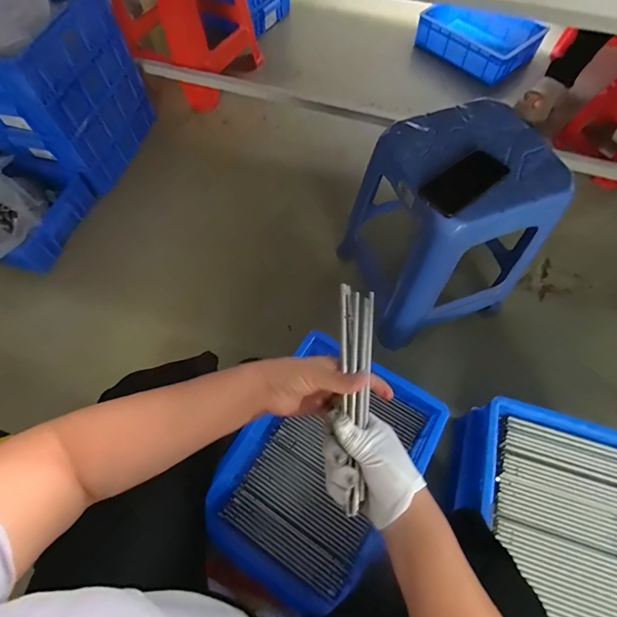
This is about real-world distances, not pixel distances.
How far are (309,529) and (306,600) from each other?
10.4cm

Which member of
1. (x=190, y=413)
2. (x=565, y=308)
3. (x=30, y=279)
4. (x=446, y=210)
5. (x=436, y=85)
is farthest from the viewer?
(x=436, y=85)

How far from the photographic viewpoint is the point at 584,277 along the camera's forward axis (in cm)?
110.4

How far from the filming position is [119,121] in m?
1.150

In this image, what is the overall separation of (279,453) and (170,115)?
126.7 centimetres

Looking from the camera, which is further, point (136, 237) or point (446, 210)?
point (136, 237)

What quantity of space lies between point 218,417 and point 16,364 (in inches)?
50.04

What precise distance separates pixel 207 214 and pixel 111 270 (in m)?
0.425

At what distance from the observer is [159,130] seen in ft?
4.580

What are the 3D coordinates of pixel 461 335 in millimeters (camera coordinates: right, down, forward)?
(383, 67, 919)

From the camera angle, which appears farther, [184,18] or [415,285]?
[184,18]

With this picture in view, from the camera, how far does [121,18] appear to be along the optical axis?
1.312 metres

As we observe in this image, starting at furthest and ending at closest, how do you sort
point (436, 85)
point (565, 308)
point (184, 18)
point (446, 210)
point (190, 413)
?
1. point (436, 85)
2. point (184, 18)
3. point (565, 308)
4. point (446, 210)
5. point (190, 413)

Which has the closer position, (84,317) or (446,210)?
(446,210)

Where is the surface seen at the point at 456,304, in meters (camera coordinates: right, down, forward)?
(0.351, -0.009, 0.871)

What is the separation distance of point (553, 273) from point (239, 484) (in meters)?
1.050

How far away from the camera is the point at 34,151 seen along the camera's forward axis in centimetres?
108.9

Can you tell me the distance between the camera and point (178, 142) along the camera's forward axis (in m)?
1.395

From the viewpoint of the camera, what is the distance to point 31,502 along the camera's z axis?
0.971ft

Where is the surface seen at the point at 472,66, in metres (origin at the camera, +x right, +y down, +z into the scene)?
(0.634, -0.936, 1.417)

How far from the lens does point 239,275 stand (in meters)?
1.481

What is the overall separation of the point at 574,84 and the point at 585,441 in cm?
134.7

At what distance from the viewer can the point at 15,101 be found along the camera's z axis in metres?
1.019
